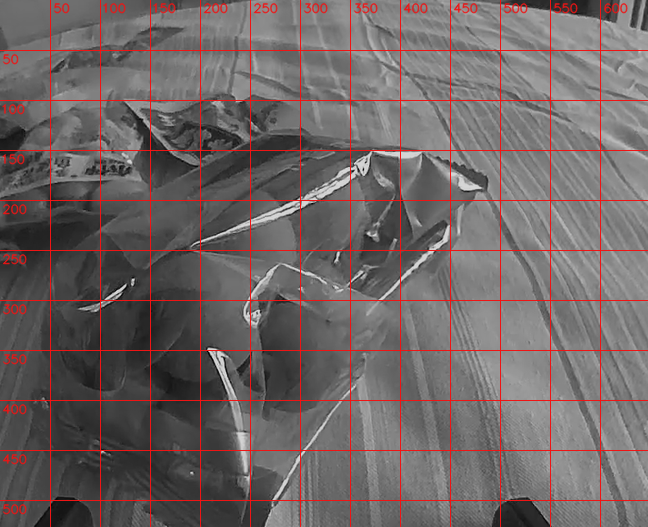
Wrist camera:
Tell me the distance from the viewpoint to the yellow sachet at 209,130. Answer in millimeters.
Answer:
203
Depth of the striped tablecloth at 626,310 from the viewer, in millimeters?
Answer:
141
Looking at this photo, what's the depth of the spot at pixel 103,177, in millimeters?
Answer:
153
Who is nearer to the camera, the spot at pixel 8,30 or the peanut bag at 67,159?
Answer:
peanut bag at 67,159
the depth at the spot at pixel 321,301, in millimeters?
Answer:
90
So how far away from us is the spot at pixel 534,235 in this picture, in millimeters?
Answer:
168
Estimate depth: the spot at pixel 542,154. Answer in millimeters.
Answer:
211
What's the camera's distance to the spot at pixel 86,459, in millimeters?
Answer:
83
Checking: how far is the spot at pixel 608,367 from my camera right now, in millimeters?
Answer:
126
